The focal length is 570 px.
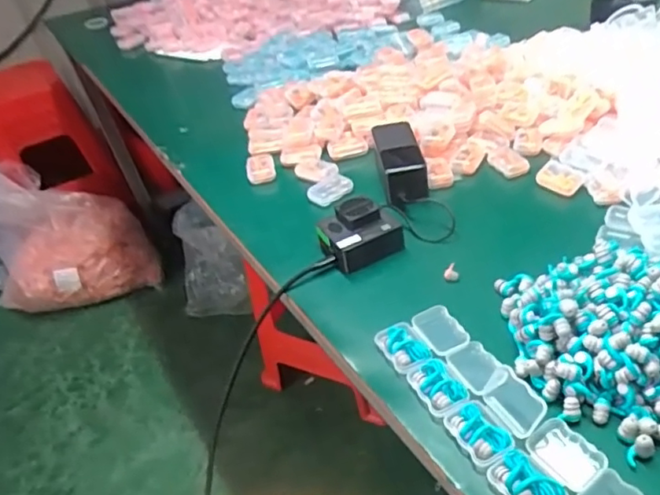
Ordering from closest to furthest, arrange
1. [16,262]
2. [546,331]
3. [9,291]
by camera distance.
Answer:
[546,331]
[16,262]
[9,291]

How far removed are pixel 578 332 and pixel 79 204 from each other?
185.7 cm

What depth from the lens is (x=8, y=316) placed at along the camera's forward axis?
1986 millimetres

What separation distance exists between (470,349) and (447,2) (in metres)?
1.020

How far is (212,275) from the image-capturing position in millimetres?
1852

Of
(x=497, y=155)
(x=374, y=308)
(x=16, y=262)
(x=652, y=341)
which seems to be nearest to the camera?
(x=652, y=341)

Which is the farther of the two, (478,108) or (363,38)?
(363,38)

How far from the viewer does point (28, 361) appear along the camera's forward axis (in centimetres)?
183.3

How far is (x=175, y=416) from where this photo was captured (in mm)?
1484

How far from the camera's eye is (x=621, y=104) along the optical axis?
77.7 cm

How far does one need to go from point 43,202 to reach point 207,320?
27.82 inches

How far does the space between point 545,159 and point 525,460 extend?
456 millimetres

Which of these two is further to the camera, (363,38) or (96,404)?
(96,404)

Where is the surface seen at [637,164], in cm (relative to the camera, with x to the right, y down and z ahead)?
(38.1, -10.3, 67.1)

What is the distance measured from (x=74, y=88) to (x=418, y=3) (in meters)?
1.638

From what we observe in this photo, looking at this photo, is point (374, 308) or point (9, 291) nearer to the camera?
point (374, 308)

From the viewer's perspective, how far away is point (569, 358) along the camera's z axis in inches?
17.10

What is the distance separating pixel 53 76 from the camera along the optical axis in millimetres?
2136

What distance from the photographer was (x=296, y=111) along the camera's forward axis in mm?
964

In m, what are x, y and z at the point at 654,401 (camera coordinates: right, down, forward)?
(0.254, 0.120, 0.406)

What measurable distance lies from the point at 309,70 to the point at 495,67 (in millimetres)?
373

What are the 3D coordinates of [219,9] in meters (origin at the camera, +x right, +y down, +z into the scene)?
(-0.241, -0.541, 1.418)

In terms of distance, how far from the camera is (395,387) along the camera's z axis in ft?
1.603
